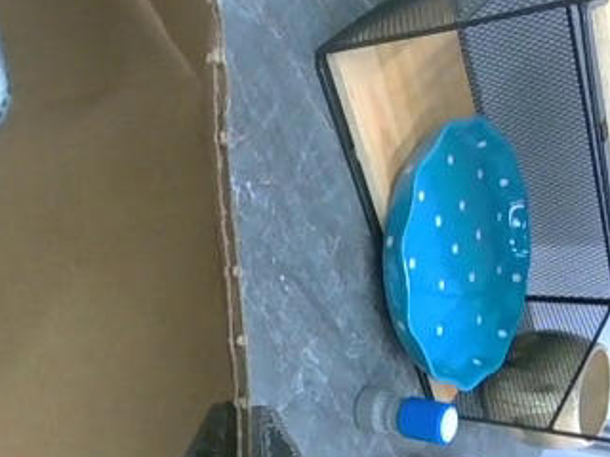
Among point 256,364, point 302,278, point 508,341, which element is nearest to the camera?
point 256,364

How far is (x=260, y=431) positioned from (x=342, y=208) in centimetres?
37.3

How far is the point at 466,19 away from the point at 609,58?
73mm

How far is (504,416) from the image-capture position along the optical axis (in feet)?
1.86

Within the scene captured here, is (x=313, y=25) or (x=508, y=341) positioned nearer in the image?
(x=313, y=25)

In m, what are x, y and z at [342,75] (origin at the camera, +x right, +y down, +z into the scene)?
(0.022, -0.092, 0.467)

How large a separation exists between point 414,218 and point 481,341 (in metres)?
0.14

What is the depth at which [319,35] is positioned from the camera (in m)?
0.47

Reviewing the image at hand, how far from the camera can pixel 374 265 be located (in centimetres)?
52.1

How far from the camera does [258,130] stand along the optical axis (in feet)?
1.41

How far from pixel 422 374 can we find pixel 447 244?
99 millimetres

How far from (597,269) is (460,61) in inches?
8.35

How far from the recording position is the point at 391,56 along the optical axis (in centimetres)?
50.9

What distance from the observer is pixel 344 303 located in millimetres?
492

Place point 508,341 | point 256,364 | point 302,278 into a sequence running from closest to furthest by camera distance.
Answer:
point 256,364, point 302,278, point 508,341

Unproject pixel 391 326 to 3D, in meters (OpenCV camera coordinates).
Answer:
(0.062, 0.071, 0.538)

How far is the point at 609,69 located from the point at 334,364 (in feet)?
0.76

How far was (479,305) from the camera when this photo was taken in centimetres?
58.8

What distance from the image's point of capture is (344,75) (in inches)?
18.43

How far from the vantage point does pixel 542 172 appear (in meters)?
0.64

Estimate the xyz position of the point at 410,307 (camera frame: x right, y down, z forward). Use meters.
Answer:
(0.068, 0.052, 0.484)

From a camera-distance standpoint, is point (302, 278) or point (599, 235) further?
point (599, 235)
